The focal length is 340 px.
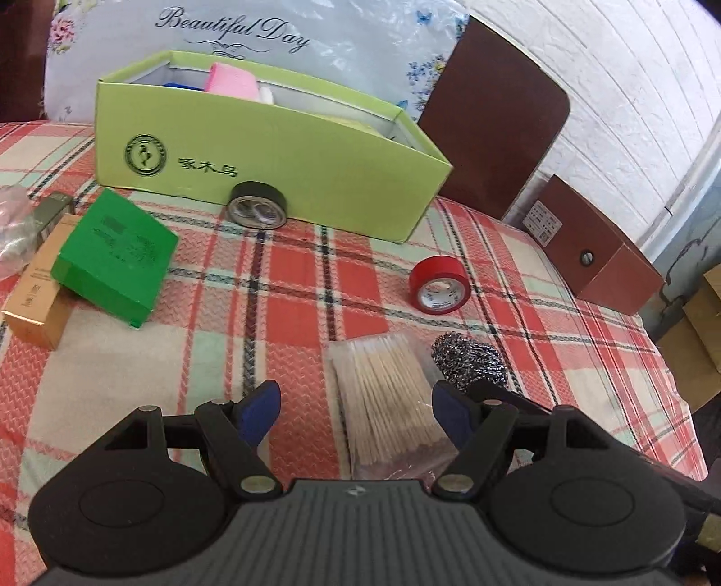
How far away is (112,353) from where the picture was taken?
13.5 centimetres

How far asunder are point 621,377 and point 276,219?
1.518 ft

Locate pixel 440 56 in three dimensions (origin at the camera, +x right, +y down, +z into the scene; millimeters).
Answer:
(97, -285, 297)

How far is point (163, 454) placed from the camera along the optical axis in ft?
0.218

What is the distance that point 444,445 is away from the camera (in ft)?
0.529

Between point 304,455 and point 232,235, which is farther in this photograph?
point 232,235

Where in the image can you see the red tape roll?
(438, 284)

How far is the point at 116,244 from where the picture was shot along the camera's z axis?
0.138 m

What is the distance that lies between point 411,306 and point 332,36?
0.292m

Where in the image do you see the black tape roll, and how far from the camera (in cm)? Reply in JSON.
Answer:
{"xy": [258, 205], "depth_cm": 22.5}

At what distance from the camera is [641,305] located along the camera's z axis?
1.606ft

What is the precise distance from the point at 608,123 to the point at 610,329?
1.148ft

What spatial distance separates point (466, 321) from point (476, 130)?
27.1 centimetres

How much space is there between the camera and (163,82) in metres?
0.250

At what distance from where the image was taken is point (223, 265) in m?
0.201

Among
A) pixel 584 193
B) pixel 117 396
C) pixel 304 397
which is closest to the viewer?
pixel 117 396

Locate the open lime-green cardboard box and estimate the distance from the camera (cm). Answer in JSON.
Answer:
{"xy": [271, 167], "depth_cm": 22.1}

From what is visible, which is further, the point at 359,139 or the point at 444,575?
the point at 359,139

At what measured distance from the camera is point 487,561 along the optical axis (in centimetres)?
3.8

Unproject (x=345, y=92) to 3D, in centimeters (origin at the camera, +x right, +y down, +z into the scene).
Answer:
(-1.1, -23.3, 31.3)
